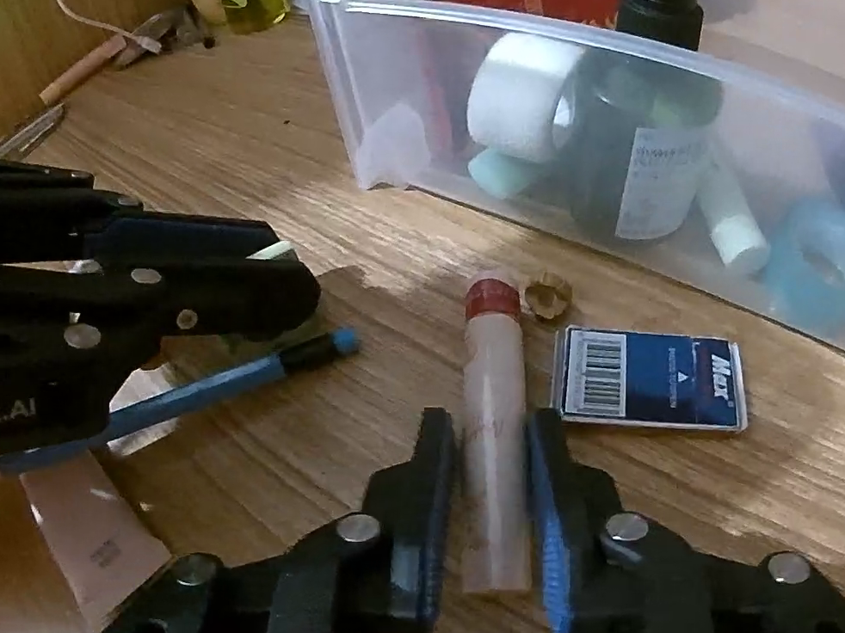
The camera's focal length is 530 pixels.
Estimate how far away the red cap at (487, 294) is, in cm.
14.0
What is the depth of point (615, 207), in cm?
14.7
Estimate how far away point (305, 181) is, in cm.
19.9
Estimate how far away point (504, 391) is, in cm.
12.4
